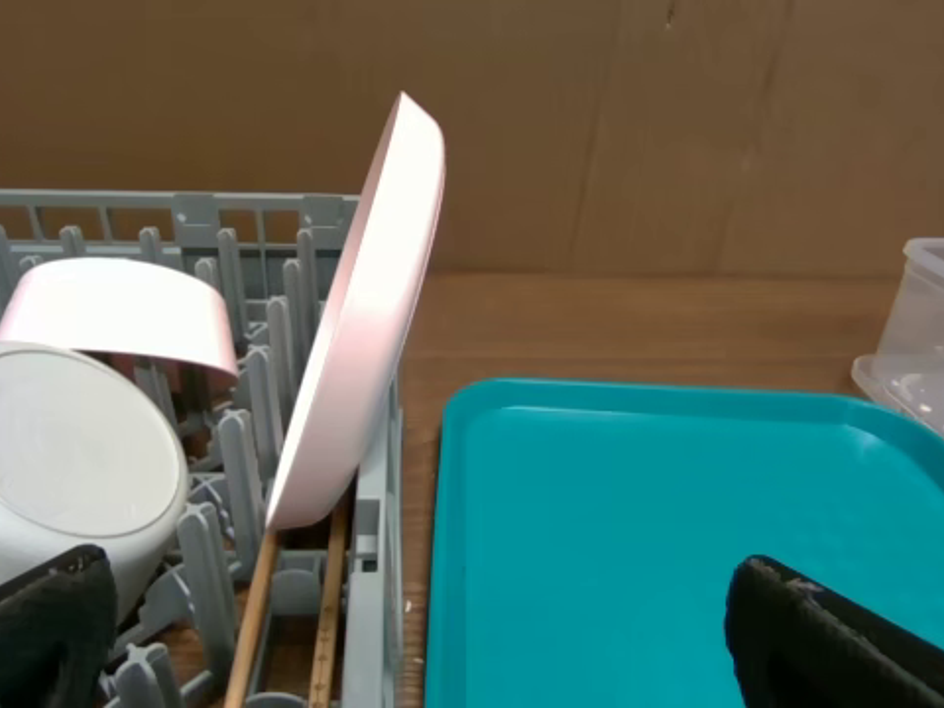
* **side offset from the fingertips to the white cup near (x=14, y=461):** Left by 12.9 cm.
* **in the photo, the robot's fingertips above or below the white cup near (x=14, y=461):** Below.
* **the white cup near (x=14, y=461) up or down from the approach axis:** Down.
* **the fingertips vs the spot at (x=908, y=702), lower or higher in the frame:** Higher.
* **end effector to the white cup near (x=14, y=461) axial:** 9.4 cm.
